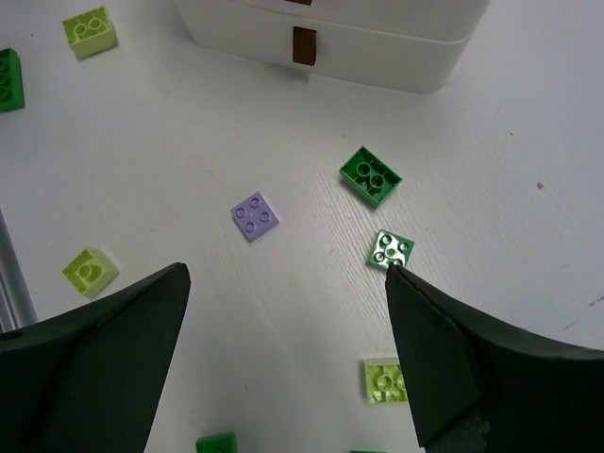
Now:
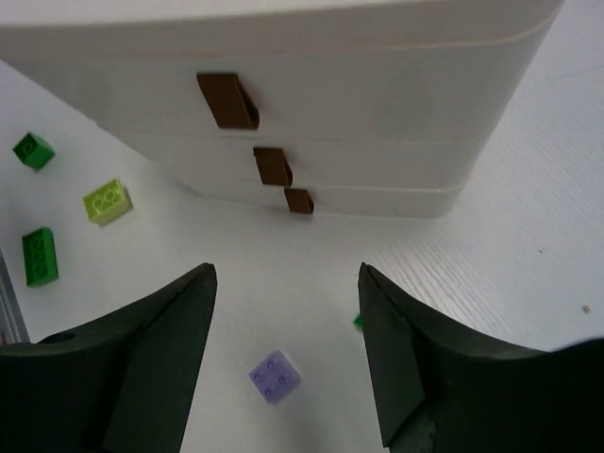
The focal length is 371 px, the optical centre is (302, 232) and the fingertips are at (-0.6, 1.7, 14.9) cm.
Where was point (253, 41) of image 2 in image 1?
out of view
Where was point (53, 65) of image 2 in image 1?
out of view
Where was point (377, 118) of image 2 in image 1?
out of view
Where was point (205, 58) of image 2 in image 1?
out of view
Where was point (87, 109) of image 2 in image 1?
out of view
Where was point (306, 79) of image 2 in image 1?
out of view
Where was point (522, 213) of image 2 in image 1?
[501, 100]
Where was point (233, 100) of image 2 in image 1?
out of view
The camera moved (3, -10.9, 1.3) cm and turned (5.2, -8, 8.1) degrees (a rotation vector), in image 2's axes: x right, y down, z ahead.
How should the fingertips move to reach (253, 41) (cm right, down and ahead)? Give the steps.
Match in image 1: out of view, so can't triangulate
Depth by eye ≈ 14.7 cm
Right of the camera = (x − centre x) × depth / focal length = (253 − 302) × 14.7 / 371 = -1.9 cm
Down from the camera = (y − centre y) × depth / focal length = (41 − 232) × 14.7 / 371 = -7.6 cm
Offset = (right, down, depth) − fingertips = (-1.9, -7.6, 14.7) − (-0.6, 1.7, 14.9) = (-1.3, -9.3, -0.2) cm
Between the fingers? no
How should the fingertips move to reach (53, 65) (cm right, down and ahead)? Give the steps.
Match in image 1: out of view, so can't triangulate
Depth by eye ≈ 18.9 cm
Right of the camera ≈ -12.9 cm
Down from the camera ≈ -8.6 cm
Offset = (right, down, depth) − fingertips = (-12.9, -8.6, 18.9) − (-0.6, 1.7, 14.9) = (-12.3, -10.3, 4.0) cm
Between the fingers? no
